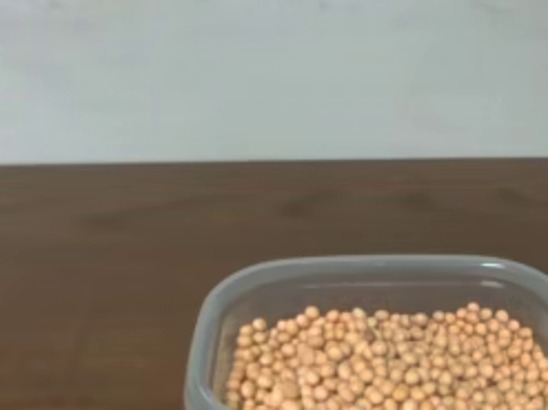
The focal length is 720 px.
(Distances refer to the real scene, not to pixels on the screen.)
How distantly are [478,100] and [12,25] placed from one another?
1.204ft

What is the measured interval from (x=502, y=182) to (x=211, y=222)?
23.2 cm

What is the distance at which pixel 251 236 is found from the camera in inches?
19.97

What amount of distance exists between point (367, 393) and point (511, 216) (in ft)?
0.950

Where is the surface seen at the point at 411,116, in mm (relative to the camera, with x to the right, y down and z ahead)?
(118, -75, 605)

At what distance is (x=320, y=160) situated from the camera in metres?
0.623

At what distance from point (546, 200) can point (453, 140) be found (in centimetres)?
11.0

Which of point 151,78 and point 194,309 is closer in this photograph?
point 194,309

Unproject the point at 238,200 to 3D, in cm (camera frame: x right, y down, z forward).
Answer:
(-2.4, -0.3, 55.9)

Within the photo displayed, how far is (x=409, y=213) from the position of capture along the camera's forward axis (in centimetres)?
52.6

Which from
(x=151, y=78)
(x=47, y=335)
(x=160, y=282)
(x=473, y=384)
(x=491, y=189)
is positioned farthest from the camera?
(x=151, y=78)

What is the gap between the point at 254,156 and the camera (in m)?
0.626

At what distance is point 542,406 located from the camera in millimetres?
260

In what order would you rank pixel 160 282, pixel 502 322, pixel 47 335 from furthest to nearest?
pixel 160 282 → pixel 47 335 → pixel 502 322

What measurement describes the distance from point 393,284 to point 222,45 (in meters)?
0.318

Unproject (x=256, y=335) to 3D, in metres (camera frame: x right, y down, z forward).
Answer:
(-0.007, 0.057, 0.313)

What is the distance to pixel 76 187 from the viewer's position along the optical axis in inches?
23.52

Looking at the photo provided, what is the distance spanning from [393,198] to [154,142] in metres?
0.207

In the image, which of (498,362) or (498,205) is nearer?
(498,362)

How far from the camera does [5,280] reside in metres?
0.475

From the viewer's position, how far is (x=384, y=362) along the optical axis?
0.944ft

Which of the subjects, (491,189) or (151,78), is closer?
(491,189)

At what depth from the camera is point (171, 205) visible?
560mm
